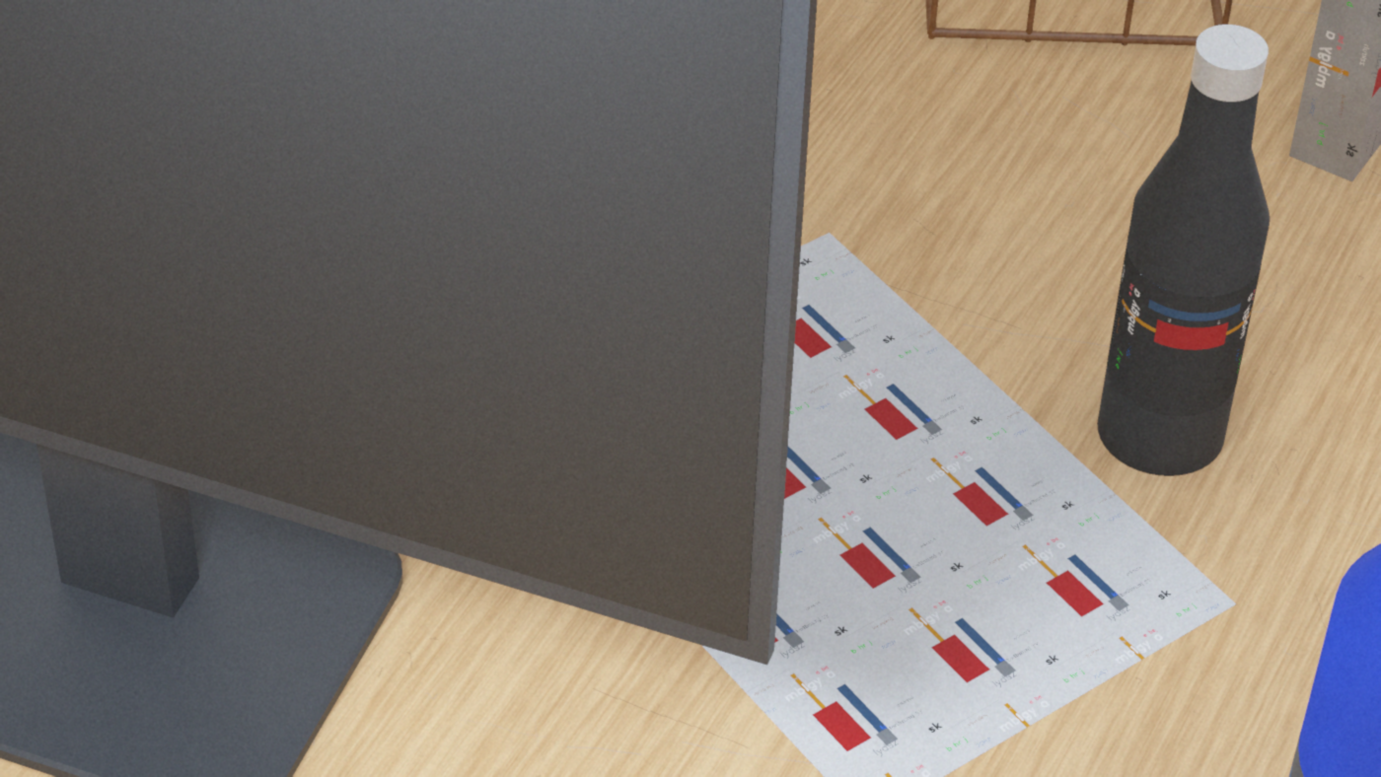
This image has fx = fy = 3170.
Q: Compute the depth of the surface at (1356, 86) in camera coordinates. Measure in feet.
A: About 5.2 ft
Q: Please give distance of the bottle at pixel (1191, 271) from the surface at (873, 626). Measure in feet.
A: About 0.7 ft
Q: Distance of the surface at (1356, 86) relative to the surface at (639, 419), in feet?
A: About 1.8 ft
Q: How far from the camera would you say the bottle at pixel (1191, 271) is, in feet?
A: About 4.5 ft
Q: What distance is the surface at (639, 419) from the camera at, in feet?
A: About 3.8 ft
Q: Which one is less deep in the scene, the surface at (790, 503) or the surface at (636, 610)?
A: The surface at (636, 610)
